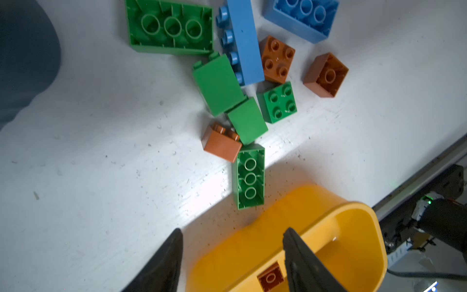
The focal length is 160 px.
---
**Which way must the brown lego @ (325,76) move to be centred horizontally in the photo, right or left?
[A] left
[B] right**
[A]

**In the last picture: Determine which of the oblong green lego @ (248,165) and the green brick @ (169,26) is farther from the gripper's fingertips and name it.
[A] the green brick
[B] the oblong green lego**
[A]

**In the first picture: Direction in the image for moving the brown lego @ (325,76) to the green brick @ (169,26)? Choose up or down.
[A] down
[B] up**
[B]

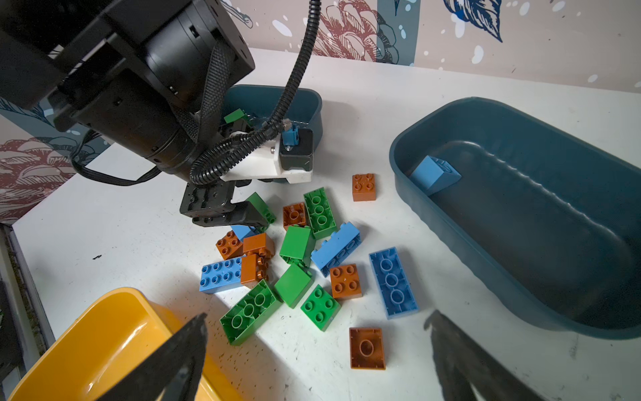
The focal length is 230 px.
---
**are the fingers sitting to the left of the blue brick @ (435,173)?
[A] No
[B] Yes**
[B]

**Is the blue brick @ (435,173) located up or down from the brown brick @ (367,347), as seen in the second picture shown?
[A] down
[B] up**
[B]

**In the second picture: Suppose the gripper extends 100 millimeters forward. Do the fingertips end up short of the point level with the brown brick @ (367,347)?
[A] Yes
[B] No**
[B]

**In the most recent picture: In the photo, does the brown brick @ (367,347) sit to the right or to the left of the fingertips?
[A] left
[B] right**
[B]

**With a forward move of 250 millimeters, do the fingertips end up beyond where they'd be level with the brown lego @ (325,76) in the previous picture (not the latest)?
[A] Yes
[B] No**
[A]

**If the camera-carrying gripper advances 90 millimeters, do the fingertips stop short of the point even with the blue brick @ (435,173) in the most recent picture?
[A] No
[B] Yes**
[B]

